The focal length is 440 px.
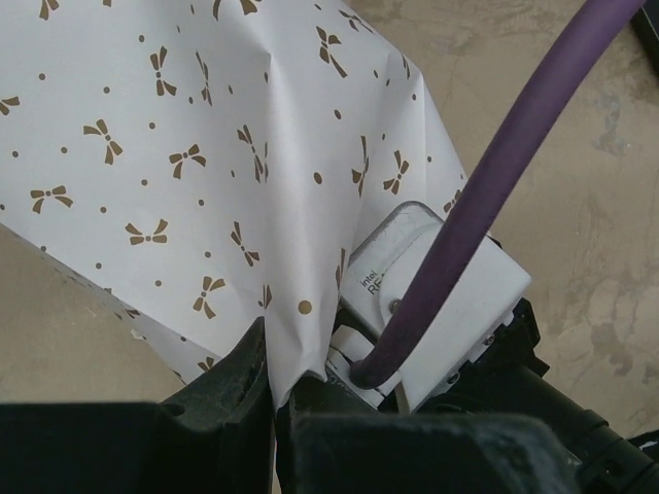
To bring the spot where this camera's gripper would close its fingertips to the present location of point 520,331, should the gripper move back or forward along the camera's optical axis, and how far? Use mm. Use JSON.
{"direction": "forward", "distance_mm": 36}

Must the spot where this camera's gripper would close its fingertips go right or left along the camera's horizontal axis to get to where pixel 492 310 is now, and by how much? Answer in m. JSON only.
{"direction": "right", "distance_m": 0.063}

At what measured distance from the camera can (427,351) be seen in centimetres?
13.0

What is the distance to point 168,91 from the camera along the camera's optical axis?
177 millimetres

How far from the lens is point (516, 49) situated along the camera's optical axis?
1.283ft

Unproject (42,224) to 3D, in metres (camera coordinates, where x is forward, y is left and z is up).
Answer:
(0.182, 0.124, 0.010)

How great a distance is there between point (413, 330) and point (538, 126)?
0.047 meters

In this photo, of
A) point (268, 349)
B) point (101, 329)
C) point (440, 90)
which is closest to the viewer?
point (268, 349)

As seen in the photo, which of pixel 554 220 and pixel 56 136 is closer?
pixel 56 136

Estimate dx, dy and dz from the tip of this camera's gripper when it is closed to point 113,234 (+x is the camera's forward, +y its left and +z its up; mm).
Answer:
(35, 75, 31)

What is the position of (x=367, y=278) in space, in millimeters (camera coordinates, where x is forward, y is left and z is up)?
(133, -11, -9)

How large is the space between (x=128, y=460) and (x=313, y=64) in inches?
4.49

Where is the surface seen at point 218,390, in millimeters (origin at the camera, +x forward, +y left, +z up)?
(82, 21, -27)

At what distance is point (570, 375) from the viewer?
1.237 feet

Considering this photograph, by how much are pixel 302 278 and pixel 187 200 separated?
9.7 centimetres

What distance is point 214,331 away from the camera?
175 millimetres

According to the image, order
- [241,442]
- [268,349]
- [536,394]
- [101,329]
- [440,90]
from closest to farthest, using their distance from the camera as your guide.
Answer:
[241,442]
[268,349]
[536,394]
[101,329]
[440,90]

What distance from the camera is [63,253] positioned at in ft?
0.593

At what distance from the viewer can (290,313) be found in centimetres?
10.3

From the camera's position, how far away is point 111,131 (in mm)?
184

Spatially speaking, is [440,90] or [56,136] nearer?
[56,136]

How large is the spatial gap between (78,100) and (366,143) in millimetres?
135

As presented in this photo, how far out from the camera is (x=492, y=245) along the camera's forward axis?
0.132 metres

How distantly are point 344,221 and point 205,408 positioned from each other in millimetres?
60

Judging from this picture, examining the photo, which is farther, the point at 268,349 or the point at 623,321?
the point at 623,321

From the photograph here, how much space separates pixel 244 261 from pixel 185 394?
0.099 m

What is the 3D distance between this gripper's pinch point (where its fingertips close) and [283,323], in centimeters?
4.4
